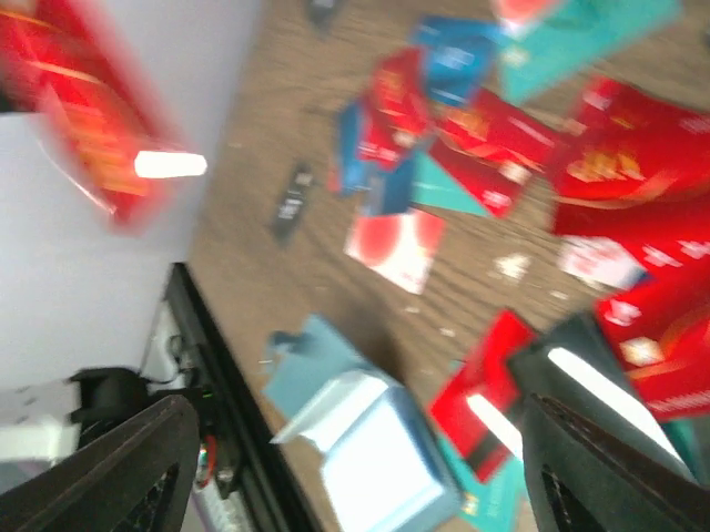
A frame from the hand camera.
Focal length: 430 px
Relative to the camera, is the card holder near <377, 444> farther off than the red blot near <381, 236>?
no

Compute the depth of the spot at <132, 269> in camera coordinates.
71.6cm

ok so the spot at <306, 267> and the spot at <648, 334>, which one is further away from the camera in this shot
the spot at <306, 267>

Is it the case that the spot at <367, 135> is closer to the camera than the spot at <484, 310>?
no

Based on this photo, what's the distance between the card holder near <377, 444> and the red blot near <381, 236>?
14.8cm

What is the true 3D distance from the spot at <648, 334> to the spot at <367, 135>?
24.8cm

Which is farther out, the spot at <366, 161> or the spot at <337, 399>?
the spot at <366, 161>

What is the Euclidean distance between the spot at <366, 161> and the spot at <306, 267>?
11.5cm

